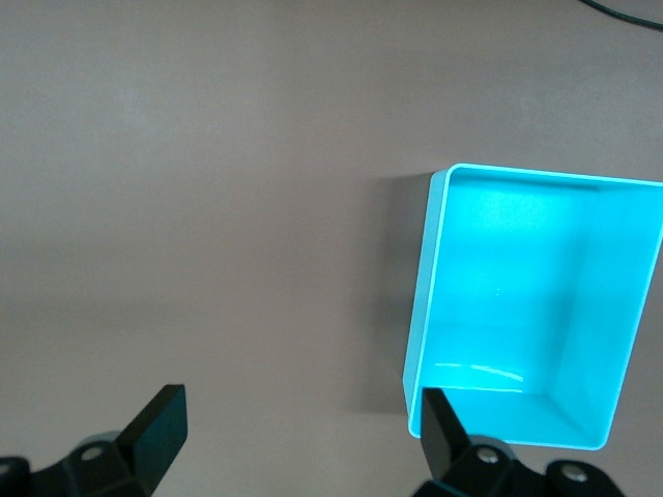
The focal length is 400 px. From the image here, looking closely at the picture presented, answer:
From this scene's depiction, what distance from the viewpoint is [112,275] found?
1.755ft

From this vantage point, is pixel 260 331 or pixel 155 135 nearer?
pixel 155 135

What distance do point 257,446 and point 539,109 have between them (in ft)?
1.982

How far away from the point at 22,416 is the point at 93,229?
308 millimetres

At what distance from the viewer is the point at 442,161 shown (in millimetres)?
508

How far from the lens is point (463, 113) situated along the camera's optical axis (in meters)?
0.496

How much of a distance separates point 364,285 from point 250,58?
12.52 inches

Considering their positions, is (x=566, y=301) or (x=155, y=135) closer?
(x=155, y=135)

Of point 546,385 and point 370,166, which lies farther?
point 546,385

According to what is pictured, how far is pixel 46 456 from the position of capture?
59.2 centimetres

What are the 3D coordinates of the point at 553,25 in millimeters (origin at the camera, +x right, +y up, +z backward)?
(264, 270, -476)

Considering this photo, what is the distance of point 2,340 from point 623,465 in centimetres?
92.3

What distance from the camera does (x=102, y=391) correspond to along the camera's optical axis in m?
0.571

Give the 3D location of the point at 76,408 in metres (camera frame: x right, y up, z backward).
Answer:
(-0.375, -0.230, -0.576)

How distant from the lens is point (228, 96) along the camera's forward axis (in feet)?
1.605

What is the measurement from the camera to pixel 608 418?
464mm

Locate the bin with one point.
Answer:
(430, 300)

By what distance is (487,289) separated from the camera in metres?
0.542
